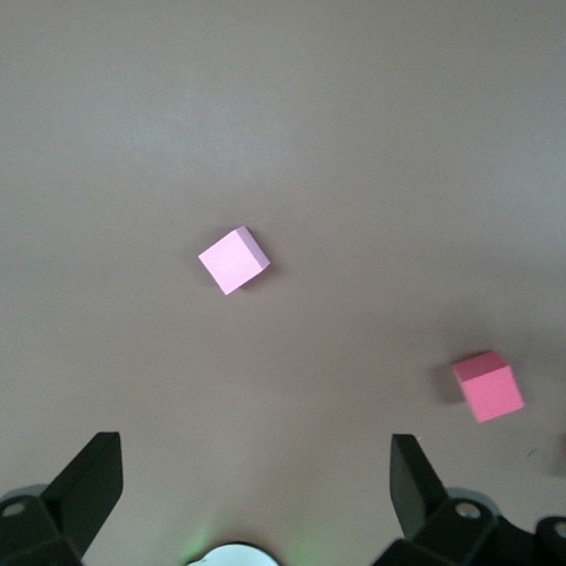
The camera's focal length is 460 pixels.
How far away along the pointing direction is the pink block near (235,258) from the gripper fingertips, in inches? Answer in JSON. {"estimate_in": 16.4}
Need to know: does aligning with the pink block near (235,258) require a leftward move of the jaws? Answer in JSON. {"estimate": true}
